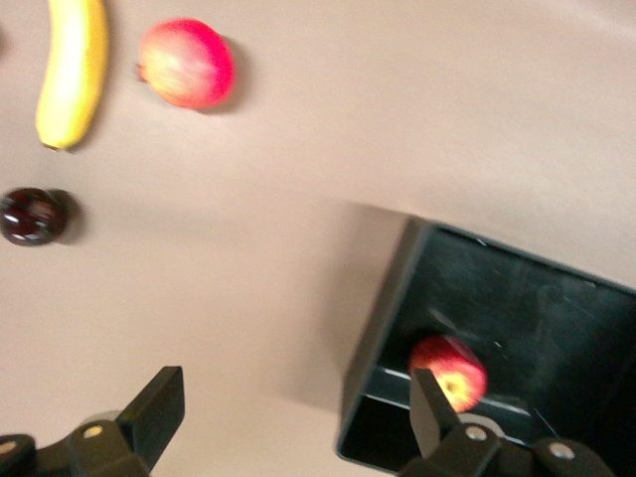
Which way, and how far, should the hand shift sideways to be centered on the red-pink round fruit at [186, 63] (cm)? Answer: 10.2 cm to the left
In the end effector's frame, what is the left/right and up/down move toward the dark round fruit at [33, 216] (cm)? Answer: 27.2 cm to the left, 7.0 cm up
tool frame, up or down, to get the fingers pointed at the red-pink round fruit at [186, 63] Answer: up
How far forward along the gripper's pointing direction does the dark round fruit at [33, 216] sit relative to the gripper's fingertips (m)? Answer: 0.216 m
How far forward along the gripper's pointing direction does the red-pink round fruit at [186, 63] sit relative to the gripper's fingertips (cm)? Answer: 17.2 cm
